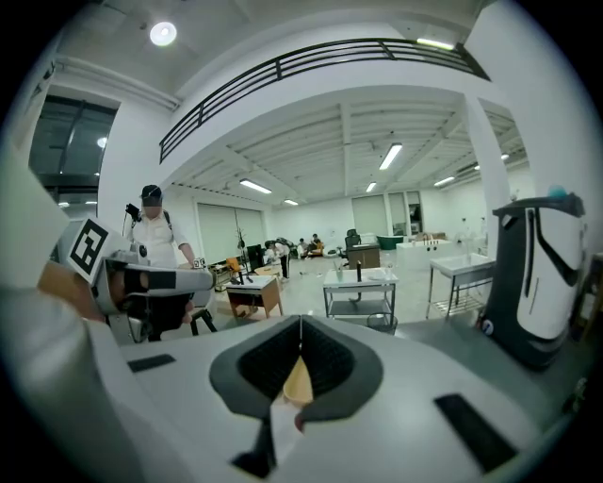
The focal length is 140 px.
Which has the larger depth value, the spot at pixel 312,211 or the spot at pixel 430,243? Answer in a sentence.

That's the spot at pixel 312,211.

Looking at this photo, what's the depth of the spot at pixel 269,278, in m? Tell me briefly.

1.78 meters from the camera.

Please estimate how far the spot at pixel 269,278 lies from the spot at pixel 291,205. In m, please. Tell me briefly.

4.25 meters or so.

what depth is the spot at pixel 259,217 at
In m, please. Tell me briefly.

5.66 meters or so.

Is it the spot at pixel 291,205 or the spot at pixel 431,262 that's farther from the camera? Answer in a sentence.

It would be the spot at pixel 291,205.

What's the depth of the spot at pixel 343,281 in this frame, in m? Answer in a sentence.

It's about 1.30 meters away.

